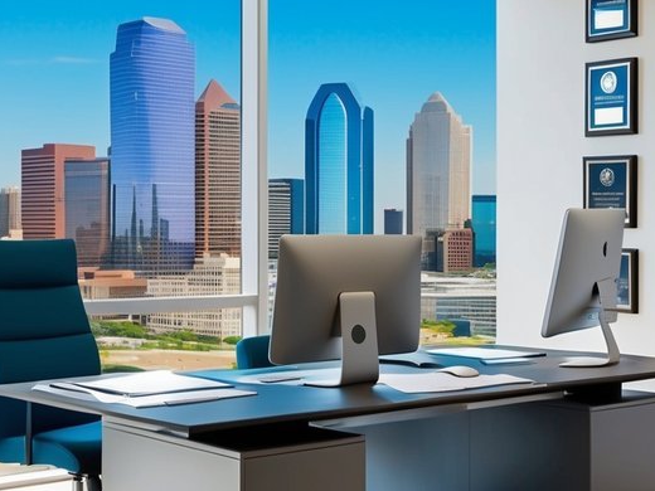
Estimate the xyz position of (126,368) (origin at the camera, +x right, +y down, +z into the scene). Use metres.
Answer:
(-1.04, 0.63, 6.54)

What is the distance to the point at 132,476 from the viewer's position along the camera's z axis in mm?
3950

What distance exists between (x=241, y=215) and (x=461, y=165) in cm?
136

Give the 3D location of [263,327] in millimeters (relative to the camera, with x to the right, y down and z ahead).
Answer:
(-357, 460, 7092)

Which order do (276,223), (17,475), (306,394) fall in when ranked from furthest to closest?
(276,223) > (17,475) > (306,394)

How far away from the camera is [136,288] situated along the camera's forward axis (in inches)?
263

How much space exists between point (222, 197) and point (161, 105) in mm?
631

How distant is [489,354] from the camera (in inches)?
198

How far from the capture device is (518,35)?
6808mm

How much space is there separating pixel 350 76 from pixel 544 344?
202 cm

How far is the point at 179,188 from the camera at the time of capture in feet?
22.6

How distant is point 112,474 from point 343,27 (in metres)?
4.15

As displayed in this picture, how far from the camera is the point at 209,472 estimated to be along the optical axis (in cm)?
363

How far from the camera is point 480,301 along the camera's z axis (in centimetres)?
726

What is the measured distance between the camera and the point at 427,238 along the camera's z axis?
24.9 ft

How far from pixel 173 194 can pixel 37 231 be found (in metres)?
0.85

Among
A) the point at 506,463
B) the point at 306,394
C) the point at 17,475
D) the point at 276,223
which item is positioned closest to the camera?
the point at 306,394

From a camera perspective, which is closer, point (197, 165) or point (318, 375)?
point (318, 375)

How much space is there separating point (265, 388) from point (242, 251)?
3074mm

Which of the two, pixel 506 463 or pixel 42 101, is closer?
pixel 506 463

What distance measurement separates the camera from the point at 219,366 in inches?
278

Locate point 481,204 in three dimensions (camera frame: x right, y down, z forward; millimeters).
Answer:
(885, -237, 7263)
